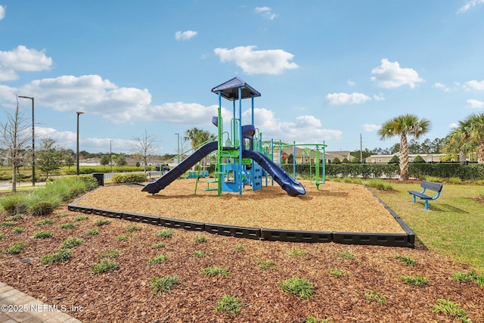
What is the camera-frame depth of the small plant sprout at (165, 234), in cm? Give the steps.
Edges: (157, 234), (173, 233)
Physical span parallel to the image plane: about 33.8 cm
Span in the image = sqrt((173 - 157)^2 + (234 - 233)^2) = 16 px
Focal length: about 250 px
Depth = focal length * physical span / span in the image = 250 * 33.8 / 16 = 528.1 cm
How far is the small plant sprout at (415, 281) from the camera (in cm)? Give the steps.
Edges: (401, 281), (427, 281)
Physical span parallel to the image plane: about 34.2 cm
Span in the image = 427 - 401 = 26 px
Depth = focal length * physical span / span in the image = 250 * 34.2 / 26 = 328.8 cm
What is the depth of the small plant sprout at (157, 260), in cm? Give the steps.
Edges: (147, 262), (168, 258)
Physical span parallel to the image plane: about 33.5 cm
Span in the image = sqrt((168 - 147)^2 + (262 - 258)^2) = 21 px
Depth = focal length * physical span / span in the image = 250 * 33.5 / 21 = 398.8 cm
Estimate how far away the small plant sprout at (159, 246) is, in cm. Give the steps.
Edges: (151, 246), (165, 245)
Physical span parallel to the image plane: about 26.5 cm
Span in the image = sqrt((165 - 151)^2 + (246 - 245)^2) = 14 px
Depth = focal length * physical span / span in the image = 250 * 26.5 / 14 = 473.2 cm
